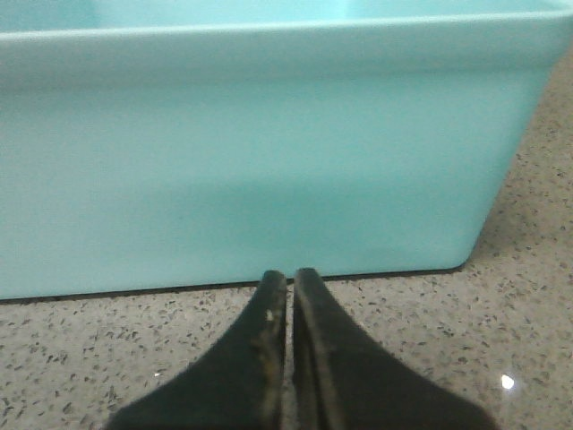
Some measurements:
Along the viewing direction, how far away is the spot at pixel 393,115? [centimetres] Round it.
I'd say 13 cm.
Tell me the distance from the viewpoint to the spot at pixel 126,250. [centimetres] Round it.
Around 16 cm.
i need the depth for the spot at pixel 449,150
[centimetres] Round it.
Looks like 14 cm.
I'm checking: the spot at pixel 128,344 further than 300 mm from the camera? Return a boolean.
false
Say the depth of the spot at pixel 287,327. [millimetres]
Looks like 157 mm.
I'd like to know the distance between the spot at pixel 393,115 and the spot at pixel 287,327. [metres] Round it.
I get 0.08 m.
